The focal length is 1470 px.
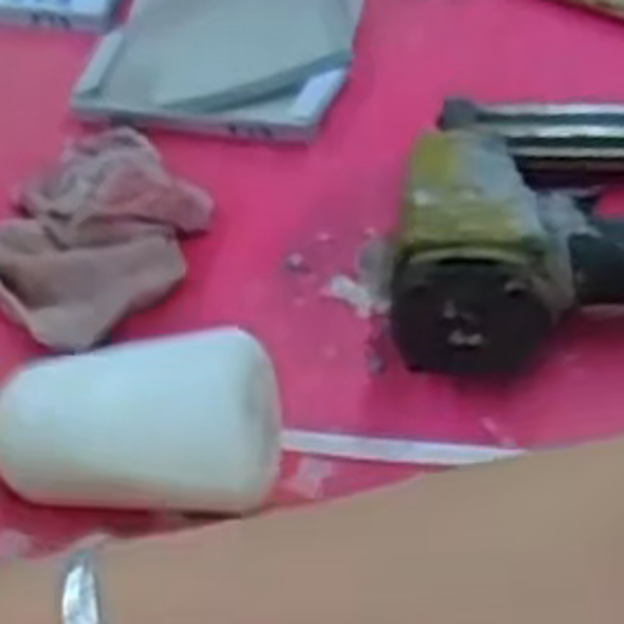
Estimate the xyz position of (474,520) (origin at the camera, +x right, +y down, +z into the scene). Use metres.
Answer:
(0.040, 0.051, 0.365)

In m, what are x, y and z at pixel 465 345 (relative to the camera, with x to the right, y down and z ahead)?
(0.058, 0.013, 0.562)

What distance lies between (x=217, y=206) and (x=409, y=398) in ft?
0.456

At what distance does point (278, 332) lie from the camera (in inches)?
24.78

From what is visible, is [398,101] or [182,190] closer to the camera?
[182,190]

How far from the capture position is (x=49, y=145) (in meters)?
0.720

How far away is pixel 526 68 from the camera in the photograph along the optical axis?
0.748 metres

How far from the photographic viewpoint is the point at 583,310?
579 millimetres

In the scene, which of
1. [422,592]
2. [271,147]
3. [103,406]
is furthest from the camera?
[271,147]

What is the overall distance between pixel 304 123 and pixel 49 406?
0.229 meters

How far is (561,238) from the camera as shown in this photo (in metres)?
0.585

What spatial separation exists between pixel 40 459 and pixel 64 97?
263 mm

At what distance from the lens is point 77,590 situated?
40.9cm

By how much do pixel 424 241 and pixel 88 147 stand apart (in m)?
0.212

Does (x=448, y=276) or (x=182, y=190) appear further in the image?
(x=182, y=190)

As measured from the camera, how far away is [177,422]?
0.540m

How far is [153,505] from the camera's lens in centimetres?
54.2

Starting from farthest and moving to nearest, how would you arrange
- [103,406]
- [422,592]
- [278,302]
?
[278,302] → [103,406] → [422,592]

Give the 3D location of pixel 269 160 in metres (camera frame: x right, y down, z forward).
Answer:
(-0.020, -0.073, 0.705)

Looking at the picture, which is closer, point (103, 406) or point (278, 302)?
point (103, 406)

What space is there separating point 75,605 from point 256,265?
0.272m

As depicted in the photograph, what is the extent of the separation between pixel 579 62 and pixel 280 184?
173mm

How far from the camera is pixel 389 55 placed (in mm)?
735
